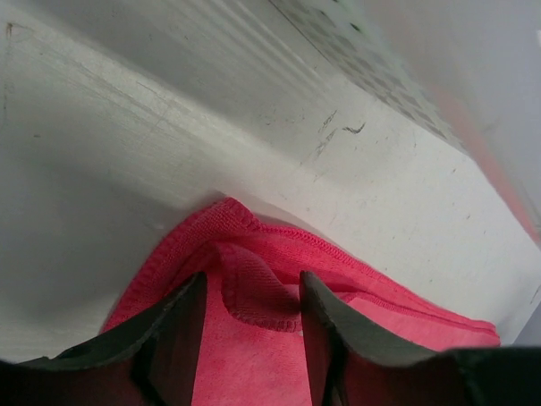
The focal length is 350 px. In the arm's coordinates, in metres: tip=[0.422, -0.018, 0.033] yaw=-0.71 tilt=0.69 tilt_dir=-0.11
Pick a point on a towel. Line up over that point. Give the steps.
Towel: at (252, 384)
Going straight down, the gripper lands at: (253, 275)
Gap right in the image ≈ 0.010 m
Gap up in the image ≈ -0.098 m
Image right, in the arm's axes = (cos(yaw), sin(yaw)) = (cos(-0.71), sin(-0.71)) = (0.758, -0.652)
Image up, in the arm's axes = (-sin(yaw), cos(yaw)) = (0.652, 0.758)
Move = gap right · image right + gap up · image up = 0.010 · (0.758, -0.652) + (-0.098) · (0.652, 0.758) = (-0.056, -0.081) m
Target = tip + move = (0.422, -0.018) + (-0.056, -0.081) = (0.366, -0.099) m
Length of the move = √((-0.056)² + (-0.081)²) = 0.098 m
Lined up before moving (within 0.02 m)? 0.098 ≥ 0.02, so no
